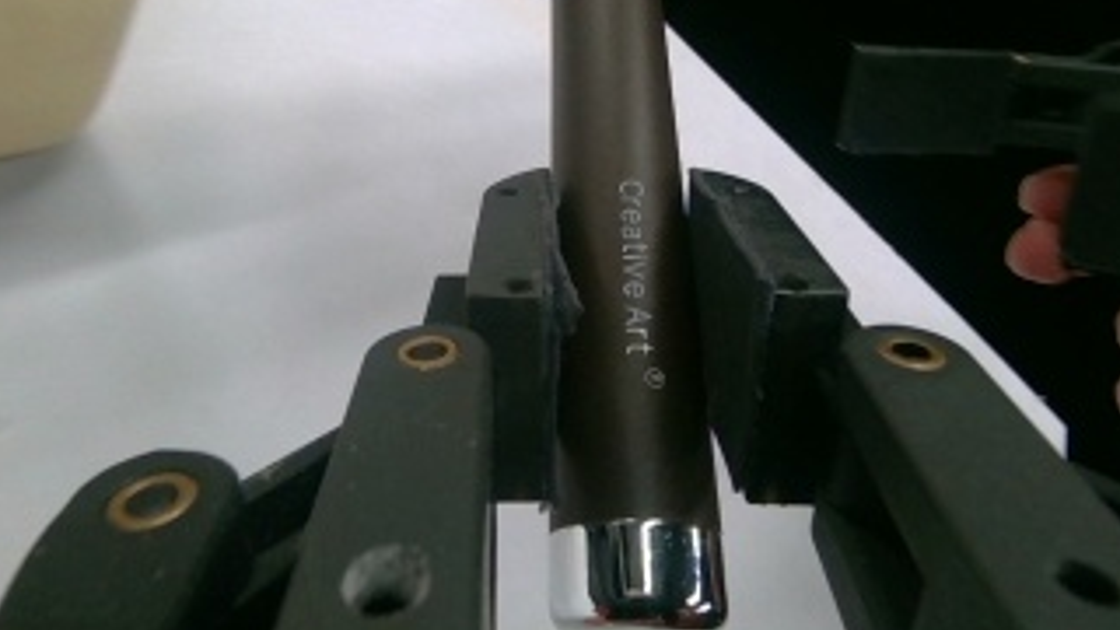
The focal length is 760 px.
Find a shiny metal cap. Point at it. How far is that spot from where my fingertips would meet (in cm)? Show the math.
Where the fingertips would meet: at (610, 241), depth: about 11.2 cm
Shiny metal cap: at (638, 568), depth: about 7.6 cm
Forward = object depth - fingertip depth = 7.6 - 11.2 = -3.6 cm
Right of the fingertips: about 0.0 cm
Down from the fingertips: about 3.2 cm
Distance = sqrt(forward^2 + right^2 + down^2) = sqrt((-3.6)^2 + 0.0^2 + 3.2^2) = 4.8 cm
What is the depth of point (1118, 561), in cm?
4.6
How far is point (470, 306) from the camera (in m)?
0.08
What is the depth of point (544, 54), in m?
0.34
